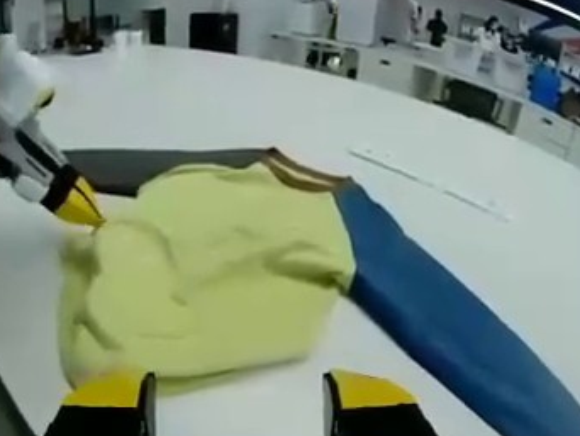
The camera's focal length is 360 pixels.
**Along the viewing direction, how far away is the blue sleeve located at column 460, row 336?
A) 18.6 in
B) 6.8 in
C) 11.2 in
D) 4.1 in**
C

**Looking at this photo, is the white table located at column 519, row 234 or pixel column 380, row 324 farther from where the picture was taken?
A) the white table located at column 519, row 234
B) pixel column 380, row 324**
A

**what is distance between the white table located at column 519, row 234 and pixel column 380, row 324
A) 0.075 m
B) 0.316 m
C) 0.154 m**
B

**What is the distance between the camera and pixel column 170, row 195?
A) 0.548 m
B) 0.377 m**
B

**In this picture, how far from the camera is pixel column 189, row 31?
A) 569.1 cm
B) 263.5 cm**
B

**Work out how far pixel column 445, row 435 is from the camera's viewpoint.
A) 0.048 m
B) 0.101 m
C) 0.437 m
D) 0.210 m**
D

